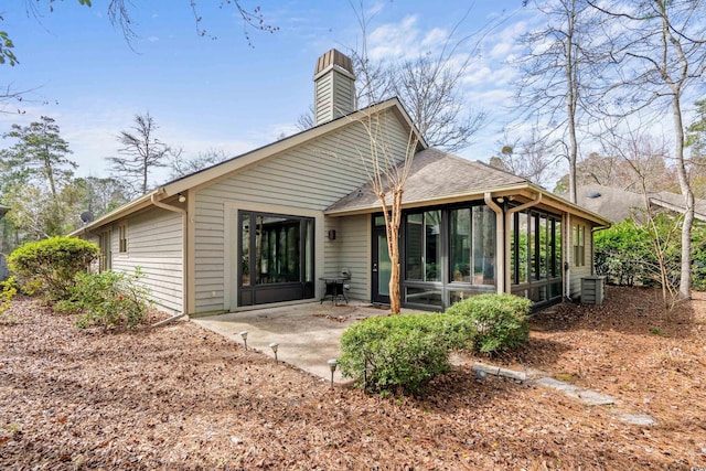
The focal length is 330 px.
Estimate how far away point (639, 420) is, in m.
2.771
